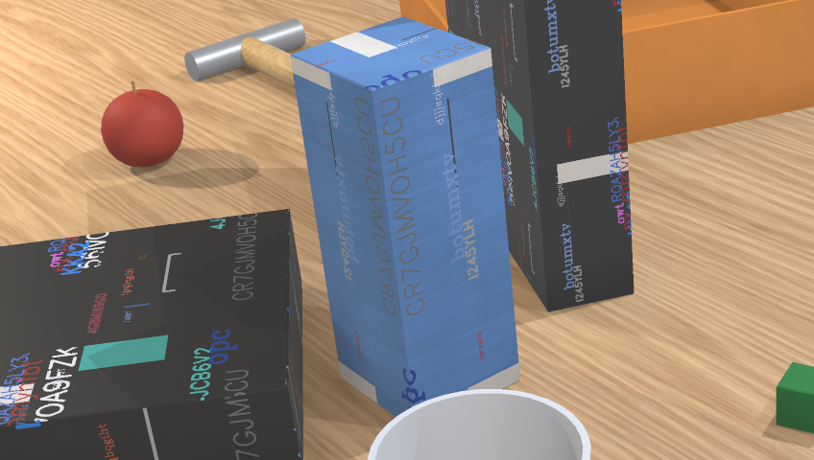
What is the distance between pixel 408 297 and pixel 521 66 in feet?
0.516

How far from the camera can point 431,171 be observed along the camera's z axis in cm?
70.0

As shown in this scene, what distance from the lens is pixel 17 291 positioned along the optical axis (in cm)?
82.7

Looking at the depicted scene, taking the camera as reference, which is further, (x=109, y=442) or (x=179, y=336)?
(x=179, y=336)

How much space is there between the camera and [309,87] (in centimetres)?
71.4

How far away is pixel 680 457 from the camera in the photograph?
709 mm

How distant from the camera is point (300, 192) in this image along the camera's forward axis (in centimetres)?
103.3

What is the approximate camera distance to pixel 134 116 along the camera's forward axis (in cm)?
107.0

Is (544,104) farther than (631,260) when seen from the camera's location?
No

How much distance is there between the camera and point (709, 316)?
2.697ft

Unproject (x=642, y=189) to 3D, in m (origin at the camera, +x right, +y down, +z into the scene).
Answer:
(0.161, -0.028, 0.976)

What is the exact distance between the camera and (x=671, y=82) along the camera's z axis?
1.030 meters

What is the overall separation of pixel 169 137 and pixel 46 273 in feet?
0.850

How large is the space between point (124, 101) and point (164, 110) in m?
0.031

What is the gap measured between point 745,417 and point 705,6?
62.9 cm

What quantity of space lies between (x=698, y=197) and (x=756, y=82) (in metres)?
0.139

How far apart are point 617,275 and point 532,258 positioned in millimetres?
52

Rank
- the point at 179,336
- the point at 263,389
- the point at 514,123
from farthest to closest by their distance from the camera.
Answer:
the point at 514,123 > the point at 179,336 > the point at 263,389

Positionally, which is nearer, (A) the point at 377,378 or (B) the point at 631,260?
(A) the point at 377,378

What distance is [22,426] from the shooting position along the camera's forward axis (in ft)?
2.310

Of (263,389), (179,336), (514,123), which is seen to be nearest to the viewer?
(263,389)

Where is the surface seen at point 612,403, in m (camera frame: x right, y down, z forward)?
(0.109, 0.092, 0.756)

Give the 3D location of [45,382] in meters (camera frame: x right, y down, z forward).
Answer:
(-0.186, 0.079, 0.734)
